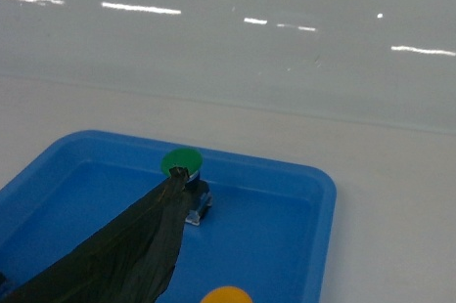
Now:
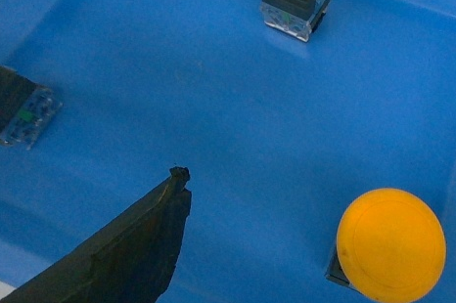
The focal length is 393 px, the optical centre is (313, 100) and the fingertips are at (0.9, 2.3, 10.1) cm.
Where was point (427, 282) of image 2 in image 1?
out of view
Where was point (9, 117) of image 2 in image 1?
out of view
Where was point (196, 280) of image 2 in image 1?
out of view
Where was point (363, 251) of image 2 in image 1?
out of view
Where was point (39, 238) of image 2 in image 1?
out of view
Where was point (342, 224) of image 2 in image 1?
out of view
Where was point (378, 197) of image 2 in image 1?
[219, 289]
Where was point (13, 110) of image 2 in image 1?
out of view
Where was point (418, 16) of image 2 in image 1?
[270, 199]
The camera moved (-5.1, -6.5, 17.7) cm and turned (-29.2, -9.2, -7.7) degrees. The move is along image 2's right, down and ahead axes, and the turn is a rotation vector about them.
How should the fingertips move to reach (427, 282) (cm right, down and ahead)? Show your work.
Match in image 1: out of view, so can't triangulate
Depth by eye ≈ 13.7 cm
Right of the camera = (x - centre x) · depth / focal length = (427 - 313) · 13.7 / 393 = 4.0 cm
Down from the camera = (y - centre y) · depth / focal length = (282 - 100) · 13.7 / 393 = 6.3 cm
Offset = (right, down, depth) - fingertips = (4.0, 6.3, 13.7) - (0.9, 2.3, 10.1) = (3.1, 4.0, 3.6) cm
Would closing now pinch that exact spot? no
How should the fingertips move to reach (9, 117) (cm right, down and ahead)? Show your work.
Match in image 1: out of view, so can't triangulate
Depth by eye ≈ 20.5 cm
Right of the camera = (x - centre x) · depth / focal length = (9 - 313) · 20.5 / 393 = -15.9 cm
Down from the camera = (y - centre y) · depth / focal length = (117 - 100) · 20.5 / 393 = 0.9 cm
Offset = (right, down, depth) - fingertips = (-15.9, 0.9, 20.5) - (0.9, 2.3, 10.1) = (-16.8, -1.4, 10.4) cm
Would closing now pinch that exact spot? no
